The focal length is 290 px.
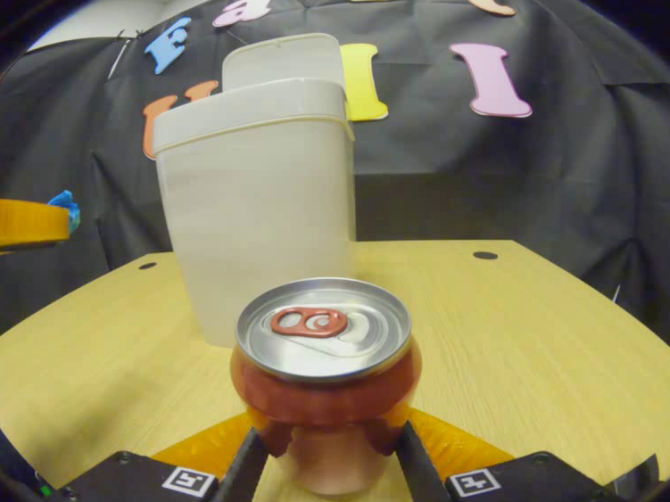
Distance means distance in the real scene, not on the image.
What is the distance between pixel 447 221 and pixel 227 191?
58.7 cm

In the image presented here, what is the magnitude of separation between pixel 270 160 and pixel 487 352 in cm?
30.5

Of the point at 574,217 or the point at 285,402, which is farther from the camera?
the point at 574,217

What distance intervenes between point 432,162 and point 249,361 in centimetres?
68.1

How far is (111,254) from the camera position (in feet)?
2.98

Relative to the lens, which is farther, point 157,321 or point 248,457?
point 157,321

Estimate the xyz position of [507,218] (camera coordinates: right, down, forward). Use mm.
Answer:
(450, -111, 646)

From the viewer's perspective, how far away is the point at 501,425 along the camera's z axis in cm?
15.5

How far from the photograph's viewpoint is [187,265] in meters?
0.27

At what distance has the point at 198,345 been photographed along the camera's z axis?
304 mm

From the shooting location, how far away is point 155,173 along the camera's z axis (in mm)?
792

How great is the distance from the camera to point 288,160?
231 millimetres

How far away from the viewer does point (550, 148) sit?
53.0 cm

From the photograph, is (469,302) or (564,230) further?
(564,230)

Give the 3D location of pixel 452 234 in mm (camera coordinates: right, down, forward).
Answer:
(306, -54, 696)

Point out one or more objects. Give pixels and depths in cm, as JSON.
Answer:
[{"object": "wooden desktop", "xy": [547, 347], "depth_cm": 23.9}, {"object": "white garbage bin", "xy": [257, 214], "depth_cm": 24.8}, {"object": "red pop can", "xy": [326, 375], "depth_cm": 6.8}]

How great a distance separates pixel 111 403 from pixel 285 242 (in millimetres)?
276

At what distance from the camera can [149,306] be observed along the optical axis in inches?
16.87
